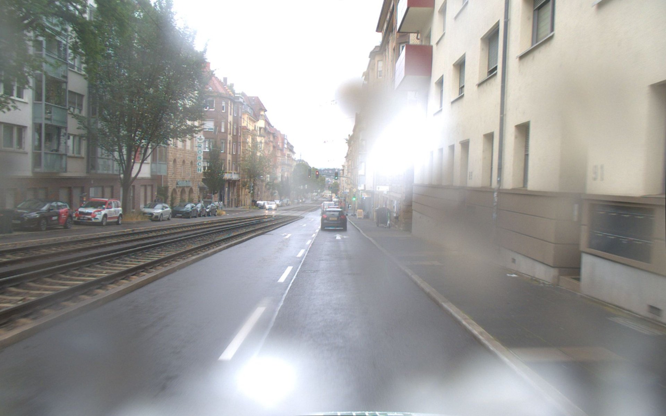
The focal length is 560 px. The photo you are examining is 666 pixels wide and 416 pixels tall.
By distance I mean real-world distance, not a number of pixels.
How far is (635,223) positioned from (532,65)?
5345mm

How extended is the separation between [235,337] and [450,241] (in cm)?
1440

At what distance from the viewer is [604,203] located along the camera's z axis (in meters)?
8.62

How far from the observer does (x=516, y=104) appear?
1319cm

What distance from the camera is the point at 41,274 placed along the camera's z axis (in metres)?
11.3

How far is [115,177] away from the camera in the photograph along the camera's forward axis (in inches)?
1859

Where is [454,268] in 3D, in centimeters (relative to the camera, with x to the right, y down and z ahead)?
(286, 149, 1378)

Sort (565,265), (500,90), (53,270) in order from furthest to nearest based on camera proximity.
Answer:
(500,90)
(53,270)
(565,265)

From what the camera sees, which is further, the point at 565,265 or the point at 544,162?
the point at 544,162

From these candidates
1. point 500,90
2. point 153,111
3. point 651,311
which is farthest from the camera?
point 153,111

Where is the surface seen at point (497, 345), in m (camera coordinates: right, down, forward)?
(1.76, 1.49, 6.20)

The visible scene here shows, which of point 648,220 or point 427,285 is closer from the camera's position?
point 648,220

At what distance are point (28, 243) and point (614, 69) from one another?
688 inches

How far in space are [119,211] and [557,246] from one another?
3155 centimetres

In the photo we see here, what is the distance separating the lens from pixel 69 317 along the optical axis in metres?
7.12

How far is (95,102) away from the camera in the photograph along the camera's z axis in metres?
44.9

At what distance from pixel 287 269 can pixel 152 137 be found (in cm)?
2984

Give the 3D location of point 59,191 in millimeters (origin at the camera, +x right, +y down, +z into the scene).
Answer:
(-19041, -849, 38271)

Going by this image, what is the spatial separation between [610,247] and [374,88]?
52519 mm

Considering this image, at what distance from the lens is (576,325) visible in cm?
704

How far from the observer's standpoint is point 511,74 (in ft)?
44.8

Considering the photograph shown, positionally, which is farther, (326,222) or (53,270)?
(326,222)

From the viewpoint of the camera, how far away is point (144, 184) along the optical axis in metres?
54.3
